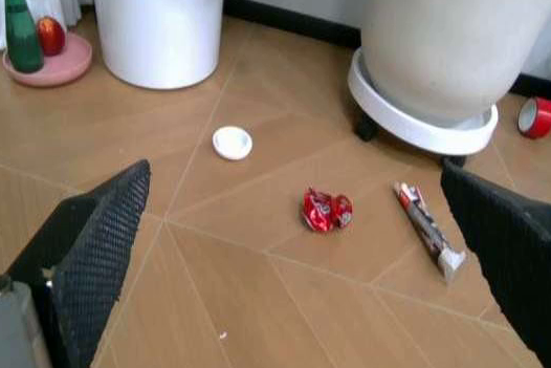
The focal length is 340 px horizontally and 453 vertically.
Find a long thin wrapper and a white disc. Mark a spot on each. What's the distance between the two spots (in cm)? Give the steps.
Long thin wrapper: pixel (431, 230), depth: about 67.6 cm
White disc: pixel (234, 142), depth: about 80.1 cm
Gap across the image: about 43.1 cm
Depth gap = 80.1 - 67.6 = 12.5 cm
Distance = sqrt(gap across the image^2 + depth gap^2) = sqrt(43.1^2 + 12.5^2) = 44.9 cm
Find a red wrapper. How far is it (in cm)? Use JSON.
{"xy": [327, 211], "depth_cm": 66.0}
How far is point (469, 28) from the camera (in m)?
0.667
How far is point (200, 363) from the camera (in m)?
0.495
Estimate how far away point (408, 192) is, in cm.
75.3
